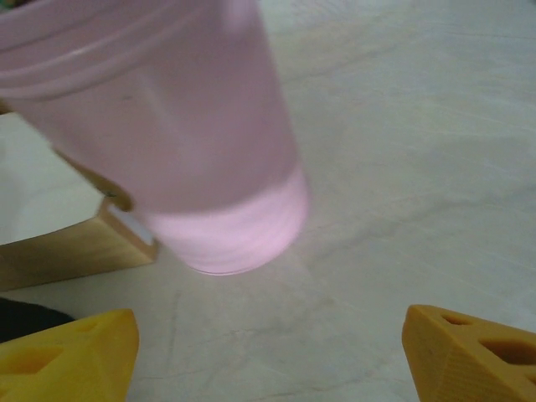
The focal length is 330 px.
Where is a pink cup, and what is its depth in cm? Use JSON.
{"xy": [185, 142], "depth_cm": 12.0}
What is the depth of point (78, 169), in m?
0.134
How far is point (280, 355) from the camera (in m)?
0.165
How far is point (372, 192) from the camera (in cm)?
20.6
